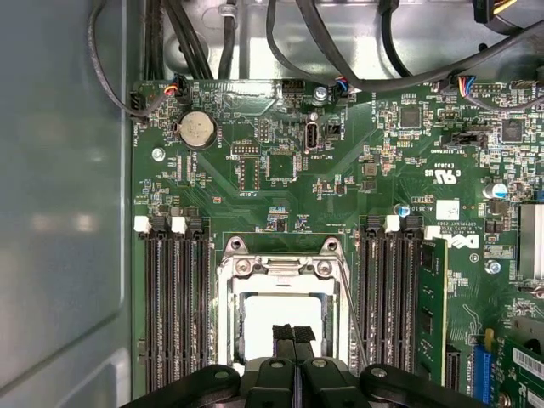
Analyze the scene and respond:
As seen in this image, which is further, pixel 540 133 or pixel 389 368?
pixel 540 133

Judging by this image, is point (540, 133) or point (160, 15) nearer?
point (540, 133)

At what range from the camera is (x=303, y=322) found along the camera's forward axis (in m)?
0.186

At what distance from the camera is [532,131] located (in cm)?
19.1

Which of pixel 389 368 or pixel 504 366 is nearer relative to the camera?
pixel 389 368

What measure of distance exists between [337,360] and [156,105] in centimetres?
15.3

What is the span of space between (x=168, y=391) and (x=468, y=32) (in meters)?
0.245

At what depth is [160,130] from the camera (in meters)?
0.198

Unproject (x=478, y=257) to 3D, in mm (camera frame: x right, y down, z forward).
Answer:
(120, 29, 193)

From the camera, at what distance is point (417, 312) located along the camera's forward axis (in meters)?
0.189

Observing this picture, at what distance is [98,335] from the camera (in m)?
0.169

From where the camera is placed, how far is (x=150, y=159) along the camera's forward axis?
198 mm

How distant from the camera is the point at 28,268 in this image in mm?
122

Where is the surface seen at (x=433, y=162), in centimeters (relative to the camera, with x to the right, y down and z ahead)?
(9.3, -2.6, 19.3)

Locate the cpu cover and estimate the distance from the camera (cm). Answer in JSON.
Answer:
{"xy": [228, 307], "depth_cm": 19.5}

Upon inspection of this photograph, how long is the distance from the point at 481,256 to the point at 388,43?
13.5 centimetres

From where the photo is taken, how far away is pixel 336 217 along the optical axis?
0.195 meters

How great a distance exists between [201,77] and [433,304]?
0.607 ft
